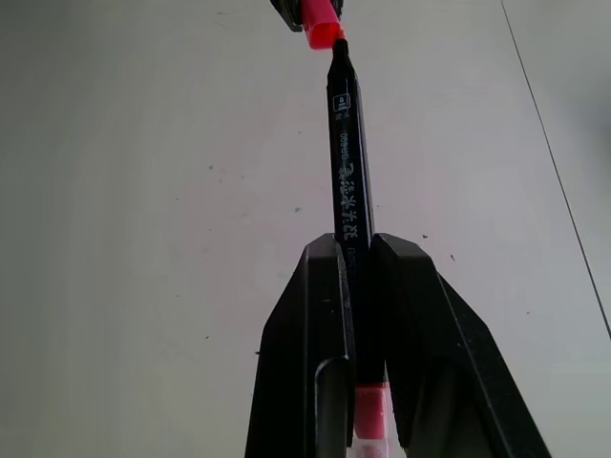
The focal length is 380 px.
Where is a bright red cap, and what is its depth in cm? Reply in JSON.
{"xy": [321, 23], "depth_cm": 11.2}
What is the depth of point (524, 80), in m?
0.320
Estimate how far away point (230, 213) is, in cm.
20.9
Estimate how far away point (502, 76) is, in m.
0.316
